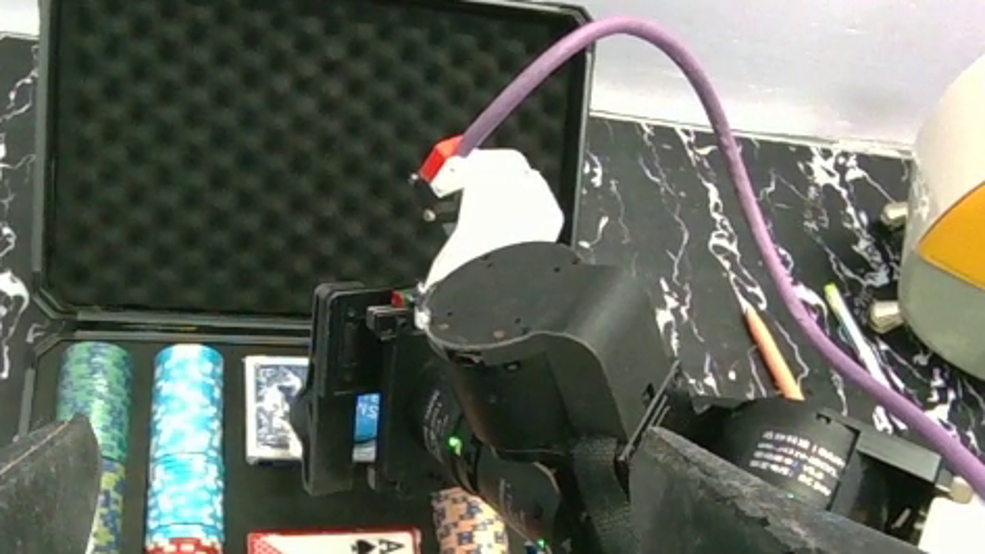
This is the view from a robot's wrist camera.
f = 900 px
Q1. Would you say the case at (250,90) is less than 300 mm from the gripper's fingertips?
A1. no

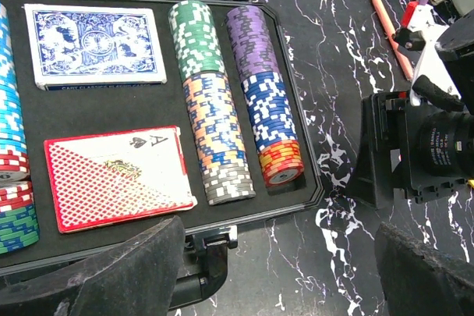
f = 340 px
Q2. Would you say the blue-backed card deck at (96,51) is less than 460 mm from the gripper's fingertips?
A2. yes

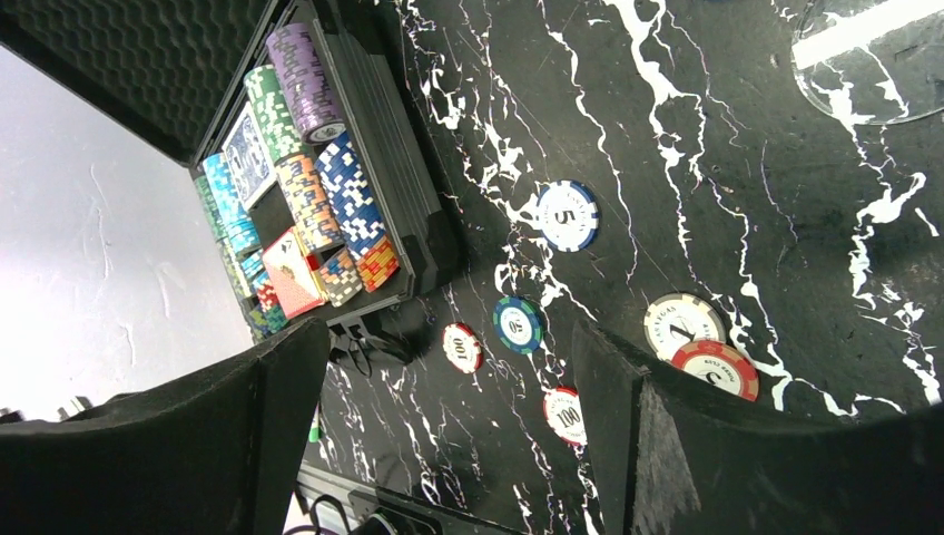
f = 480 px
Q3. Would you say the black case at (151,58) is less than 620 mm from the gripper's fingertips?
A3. yes

